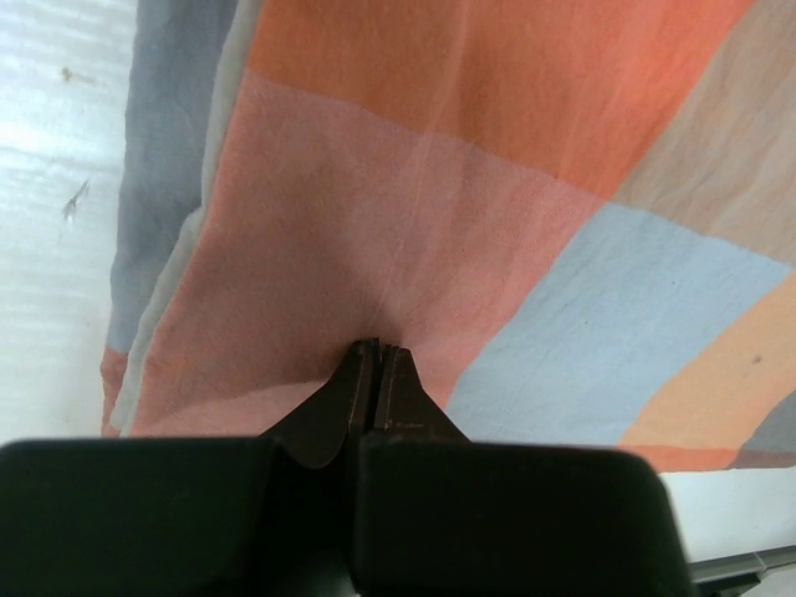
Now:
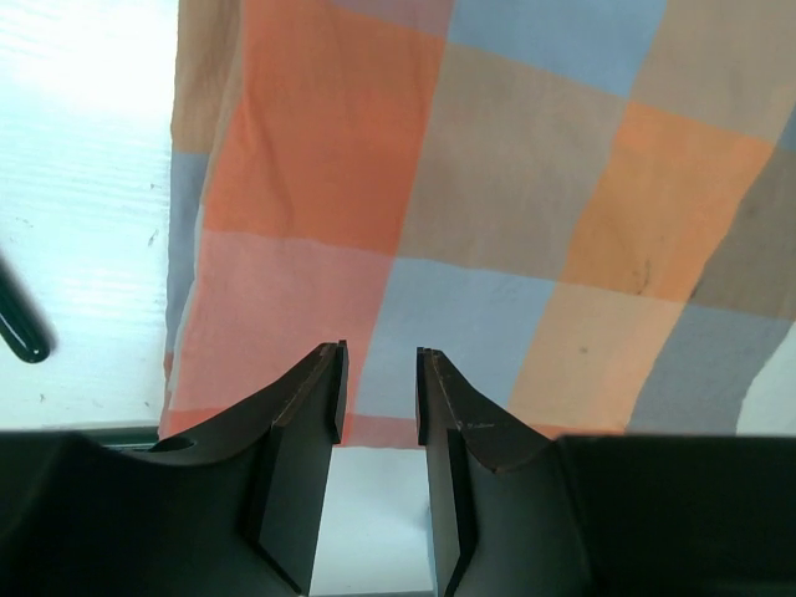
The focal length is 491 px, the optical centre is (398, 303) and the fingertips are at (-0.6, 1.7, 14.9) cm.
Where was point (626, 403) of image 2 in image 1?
[757, 421]
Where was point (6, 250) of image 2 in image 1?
out of view
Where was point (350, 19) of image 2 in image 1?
out of view
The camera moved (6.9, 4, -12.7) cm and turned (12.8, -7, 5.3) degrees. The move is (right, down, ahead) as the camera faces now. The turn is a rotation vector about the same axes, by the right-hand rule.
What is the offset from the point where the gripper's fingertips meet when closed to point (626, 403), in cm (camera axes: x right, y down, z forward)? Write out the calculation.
In image 1: (757, 421)
Lens distortion: small
With the camera's turn undone = (757, 421) rotated by (-12.8, 7, -5.3) degrees = (912, 522)
Parallax in x = 912 - 626 = 286 px
Pixels from centre = 912 - 398 = 514 px
Depth = (focal length · move right - pixels from centre · move ahead) / parallax = (491 · 6.9 - 514 · (-12.7)) / 286 = (3387.9 - (-6527.8)) / 286 = 9915.7 / 286 = 34.7 cm
Right of the camera ≈ 16.3 cm
Down from the camera ≈ 7.2 cm
From the fingertips = (right, down, depth) - fingertips = (16.3, 7.2, 34.7) - (-0.6, 1.7, 14.9) = (16.9, 5.5, 19.8) cm
Between the fingers? no
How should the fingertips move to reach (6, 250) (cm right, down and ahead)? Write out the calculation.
In image 1: out of view, so can't triangulate
Depth ≈ 22.4 cm
Right of the camera ≈ -18.2 cm
Down from the camera ≈ -2.4 cm
From the fingertips = (right, down, depth) - fingertips = (-18.2, -2.4, 22.4) - (-0.6, 1.7, 14.9) = (-17.6, -4.1, 7.5) cm
Between the fingers? no
